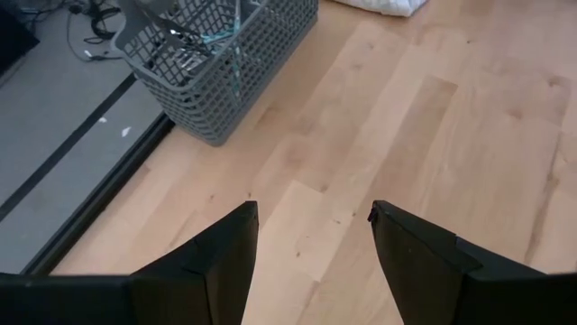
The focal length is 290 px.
Please say if the basket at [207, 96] is on the left or right of the tool.
=> left
wrist camera: gripper needs up or down to point at the basket?
=> up
The basket — how far ahead of the fingertips along the approach axis in inches? Roughly is fine.
=> 10
